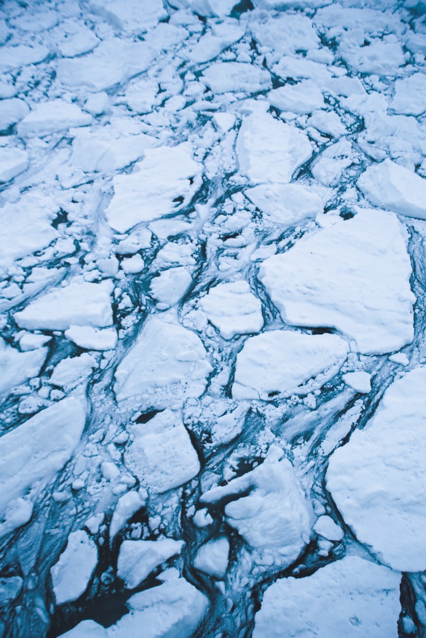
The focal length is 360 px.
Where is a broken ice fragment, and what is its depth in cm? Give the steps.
Position in the image: (74, 567)
Endpoints: (60, 604), (86, 532)
Size in the image = √((86 - 60)² + (604 - 532)²) = 77 px
Actual size ≈ 103.2 cm
Depth = focal length · actual size / size in the image = 360 · 103.2 / 77 = 482.5 cm
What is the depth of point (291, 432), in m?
5.83
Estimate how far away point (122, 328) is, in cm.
674.0
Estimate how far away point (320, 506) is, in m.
5.30
